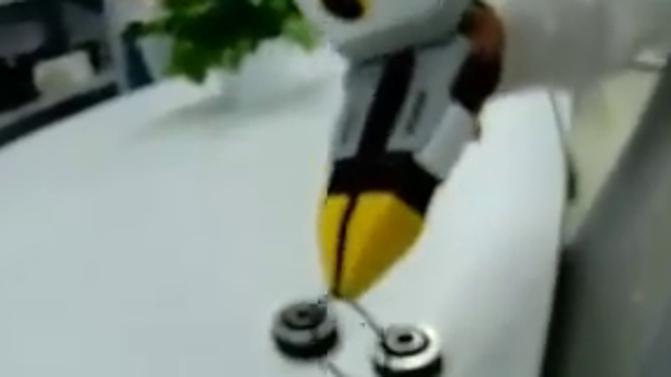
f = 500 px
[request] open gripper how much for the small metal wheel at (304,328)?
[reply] Approximately 3.8 cm.
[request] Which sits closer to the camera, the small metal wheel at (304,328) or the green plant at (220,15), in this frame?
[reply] The small metal wheel.
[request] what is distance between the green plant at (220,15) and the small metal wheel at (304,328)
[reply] Approximately 72.3 cm.
